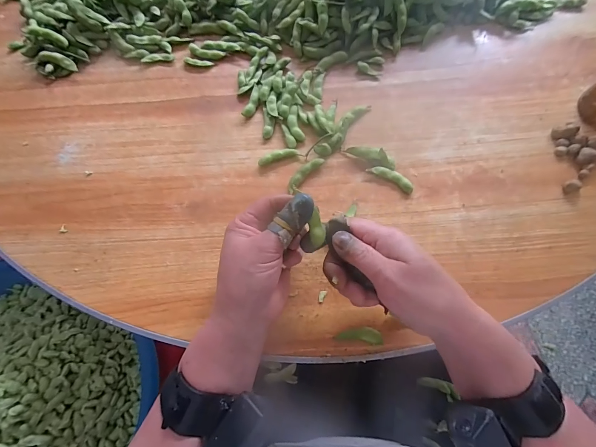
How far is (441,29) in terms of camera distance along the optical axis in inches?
16.67

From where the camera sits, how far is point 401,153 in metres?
0.364

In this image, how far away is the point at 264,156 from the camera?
0.360 meters

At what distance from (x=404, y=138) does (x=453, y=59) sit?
0.160 m

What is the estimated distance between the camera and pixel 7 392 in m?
0.347

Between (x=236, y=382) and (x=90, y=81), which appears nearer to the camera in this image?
(x=236, y=382)

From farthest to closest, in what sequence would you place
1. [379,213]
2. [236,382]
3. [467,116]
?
[467,116], [379,213], [236,382]

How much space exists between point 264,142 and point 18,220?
0.294 m

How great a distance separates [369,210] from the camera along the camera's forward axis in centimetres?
34.1

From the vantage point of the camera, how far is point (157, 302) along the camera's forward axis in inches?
12.18

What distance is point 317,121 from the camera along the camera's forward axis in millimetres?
369

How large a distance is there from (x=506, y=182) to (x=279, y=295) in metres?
0.295

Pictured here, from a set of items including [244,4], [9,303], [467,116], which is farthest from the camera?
[9,303]

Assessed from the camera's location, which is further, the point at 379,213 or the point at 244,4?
the point at 244,4

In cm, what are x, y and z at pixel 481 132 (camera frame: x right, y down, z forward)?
(23.0, -11.3, 37.3)

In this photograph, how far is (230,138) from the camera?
1.245 ft

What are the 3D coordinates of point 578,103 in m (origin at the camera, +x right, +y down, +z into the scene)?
(0.353, -0.151, 0.375)

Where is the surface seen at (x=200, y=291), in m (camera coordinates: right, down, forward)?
(-0.101, 0.070, 0.311)

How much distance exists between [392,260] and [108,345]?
1.353 feet

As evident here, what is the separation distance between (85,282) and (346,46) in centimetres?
43.4

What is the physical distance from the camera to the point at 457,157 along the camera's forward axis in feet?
1.184

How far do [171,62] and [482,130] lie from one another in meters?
0.423

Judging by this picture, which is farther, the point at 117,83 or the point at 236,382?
the point at 117,83
